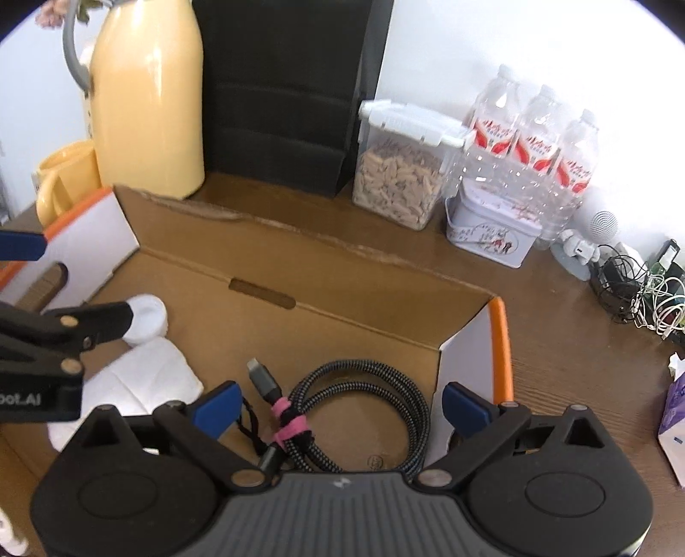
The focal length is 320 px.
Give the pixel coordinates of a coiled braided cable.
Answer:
(363, 411)

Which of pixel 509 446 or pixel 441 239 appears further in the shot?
pixel 441 239

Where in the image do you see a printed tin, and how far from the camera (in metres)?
(492, 230), 0.325 metres

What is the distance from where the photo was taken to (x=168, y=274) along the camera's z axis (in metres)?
0.245

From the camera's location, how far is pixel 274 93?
0.305m

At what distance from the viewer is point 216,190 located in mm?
359

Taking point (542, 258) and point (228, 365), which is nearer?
point (228, 365)

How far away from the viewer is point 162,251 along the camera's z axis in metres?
0.252

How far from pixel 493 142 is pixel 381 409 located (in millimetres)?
342

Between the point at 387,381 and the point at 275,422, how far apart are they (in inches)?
3.03

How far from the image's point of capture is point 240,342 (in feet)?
0.709

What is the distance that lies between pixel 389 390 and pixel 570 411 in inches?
5.50

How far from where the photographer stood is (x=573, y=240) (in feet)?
1.238

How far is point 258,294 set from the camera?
24.6 centimetres

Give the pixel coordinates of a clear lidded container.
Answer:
(402, 171)

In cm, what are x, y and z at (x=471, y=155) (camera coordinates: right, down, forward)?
(16.0, -19.2, 34.1)

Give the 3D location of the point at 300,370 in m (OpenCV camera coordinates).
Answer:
(-0.029, 0.041, 0.211)

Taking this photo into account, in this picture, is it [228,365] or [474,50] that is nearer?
[228,365]

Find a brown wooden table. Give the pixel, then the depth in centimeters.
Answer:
[555,342], 27.5 centimeters

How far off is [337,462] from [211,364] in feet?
0.340

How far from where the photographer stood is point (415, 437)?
0.600ft
